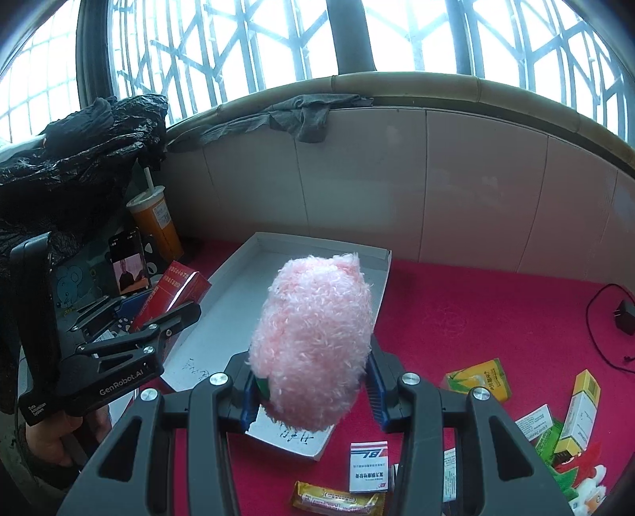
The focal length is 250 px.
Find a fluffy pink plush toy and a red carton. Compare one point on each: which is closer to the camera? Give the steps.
Fluffy pink plush toy: at (309, 346), depth ≈ 7.5 cm
Red carton: at (181, 283), depth ≈ 18.2 cm
Comparison: 7.5 < 18.2
Closer: fluffy pink plush toy
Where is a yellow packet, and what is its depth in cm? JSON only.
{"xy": [488, 375], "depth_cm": 19.4}
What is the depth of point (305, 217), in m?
0.43
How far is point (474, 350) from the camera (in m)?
0.25
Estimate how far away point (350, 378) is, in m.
0.08
